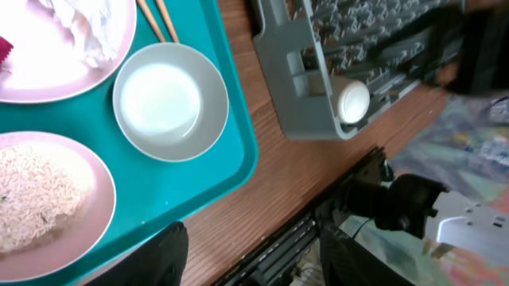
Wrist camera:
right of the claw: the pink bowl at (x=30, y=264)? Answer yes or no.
No
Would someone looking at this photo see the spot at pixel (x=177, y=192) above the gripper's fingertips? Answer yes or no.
Yes
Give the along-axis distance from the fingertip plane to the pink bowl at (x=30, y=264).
3.3 in
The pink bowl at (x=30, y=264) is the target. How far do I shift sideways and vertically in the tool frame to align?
Left by 7.7 in, down by 4.8 in
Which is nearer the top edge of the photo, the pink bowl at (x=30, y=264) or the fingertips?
The fingertips
